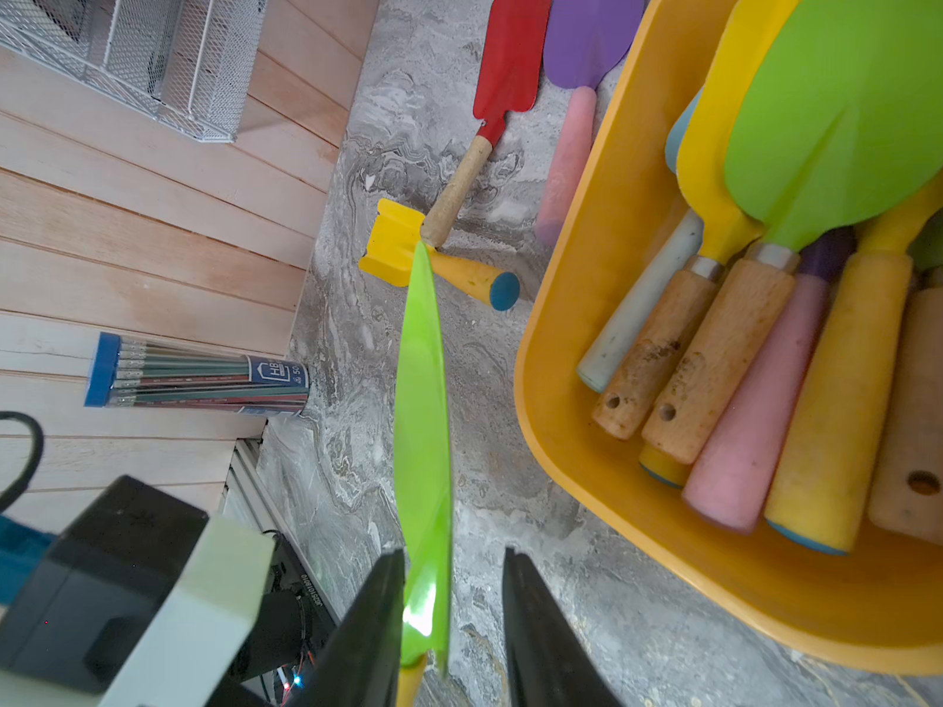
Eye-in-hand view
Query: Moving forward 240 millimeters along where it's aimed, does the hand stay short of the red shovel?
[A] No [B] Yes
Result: B
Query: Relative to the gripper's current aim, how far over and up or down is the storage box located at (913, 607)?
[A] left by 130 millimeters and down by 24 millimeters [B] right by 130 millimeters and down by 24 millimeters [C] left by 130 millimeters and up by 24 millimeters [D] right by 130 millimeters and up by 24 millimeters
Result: B
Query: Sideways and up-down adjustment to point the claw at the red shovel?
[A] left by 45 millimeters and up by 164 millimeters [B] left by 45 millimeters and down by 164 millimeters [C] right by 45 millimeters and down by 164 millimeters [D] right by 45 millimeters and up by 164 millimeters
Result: D
